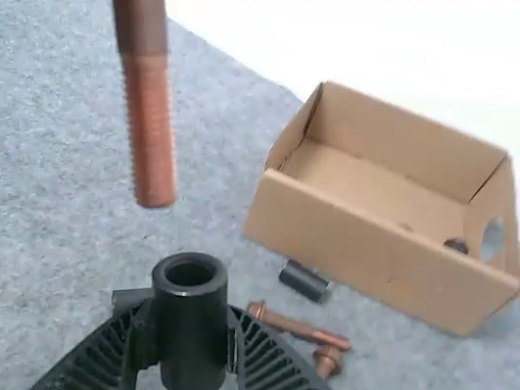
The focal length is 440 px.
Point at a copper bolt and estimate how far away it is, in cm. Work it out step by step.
Pixel: (320, 338)
Opposite edges: (247, 304), (348, 349)
Size in pixels = √((348 − 247)² + (349 − 304)²) = 111 px
Actual size ≈ 7.6 cm
Distance = focal length × actual size ÷ size in pixels = 440 × 7.6 ÷ 111 = 30.1 cm
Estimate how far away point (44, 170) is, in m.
0.368
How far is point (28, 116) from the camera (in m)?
0.412
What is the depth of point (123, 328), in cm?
11.1
